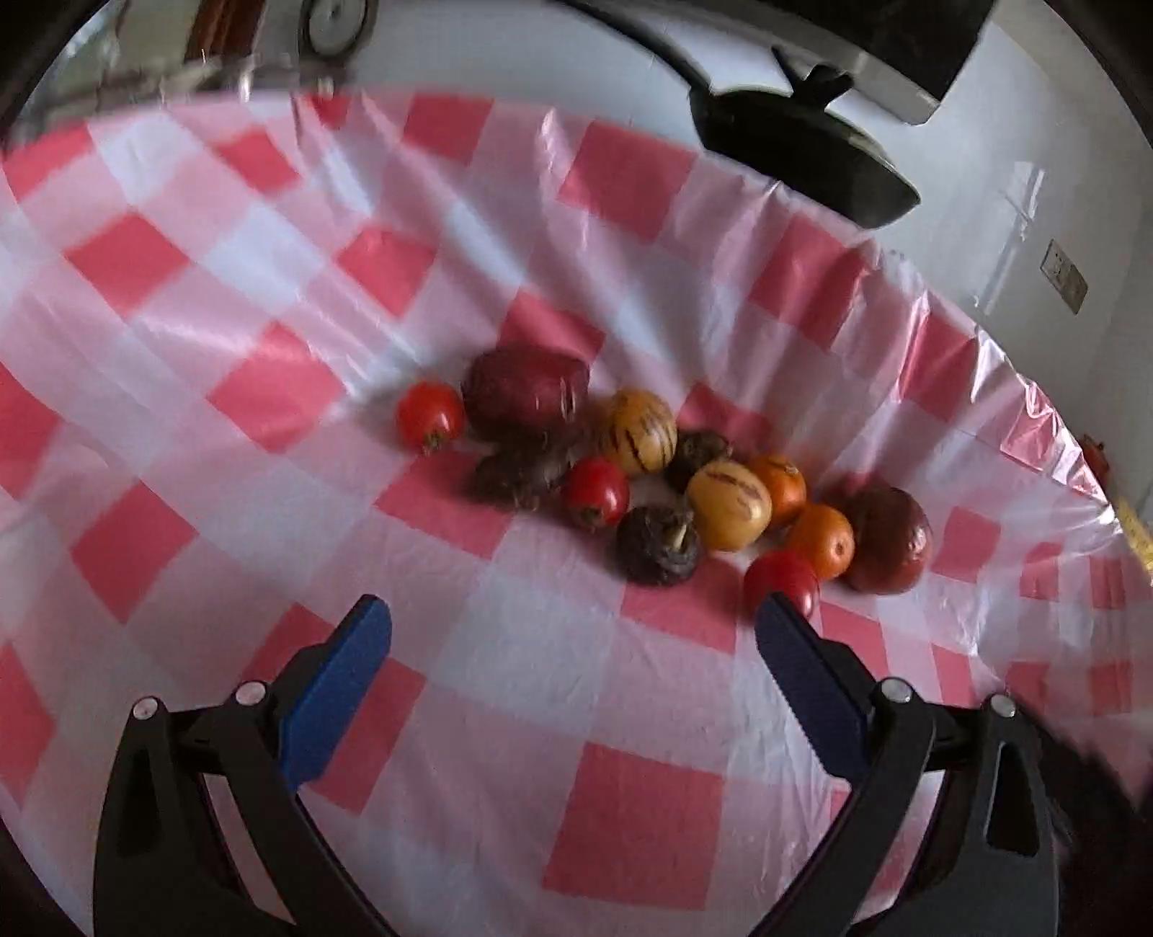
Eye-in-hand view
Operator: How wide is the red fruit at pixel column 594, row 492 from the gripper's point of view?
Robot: 3.0 cm
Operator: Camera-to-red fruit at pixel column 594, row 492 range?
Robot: 18.7 cm
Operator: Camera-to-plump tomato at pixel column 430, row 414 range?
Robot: 19.3 cm
